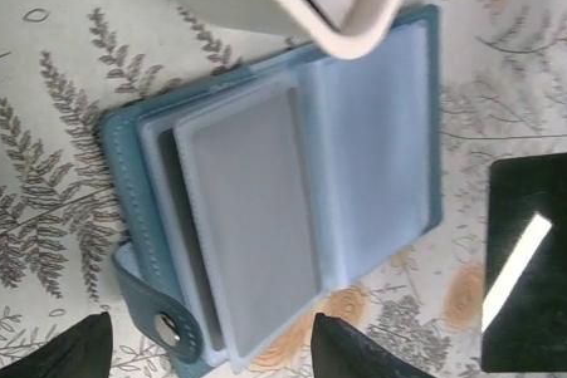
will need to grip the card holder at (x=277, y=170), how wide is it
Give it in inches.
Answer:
3.9 in
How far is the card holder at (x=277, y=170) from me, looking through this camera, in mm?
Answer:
192 mm
